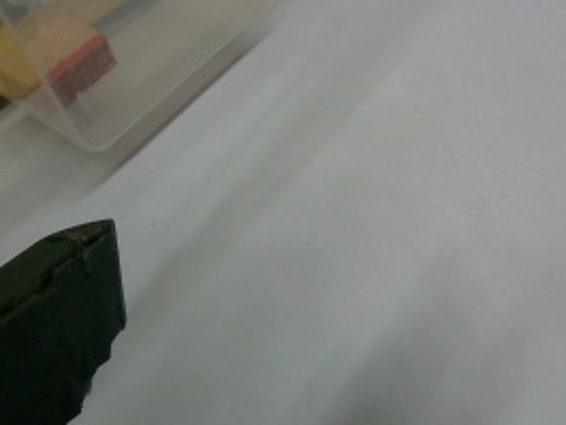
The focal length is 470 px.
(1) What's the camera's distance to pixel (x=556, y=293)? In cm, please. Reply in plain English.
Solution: The z-distance from the camera to pixel (x=556, y=293) is 16.7 centimeters.
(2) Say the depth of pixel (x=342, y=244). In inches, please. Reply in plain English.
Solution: The depth of pixel (x=342, y=244) is 7.1 inches.
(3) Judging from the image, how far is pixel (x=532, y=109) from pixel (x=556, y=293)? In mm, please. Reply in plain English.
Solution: The distance of pixel (x=532, y=109) from pixel (x=556, y=293) is about 93 millimeters.
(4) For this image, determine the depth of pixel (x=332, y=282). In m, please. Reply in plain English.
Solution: The camera sees pixel (x=332, y=282) at a depth of 0.173 meters.
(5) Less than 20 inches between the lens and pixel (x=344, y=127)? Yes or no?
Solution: Yes.
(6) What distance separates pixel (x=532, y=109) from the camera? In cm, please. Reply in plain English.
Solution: Pixel (x=532, y=109) sits 21.3 centimeters from the camera.
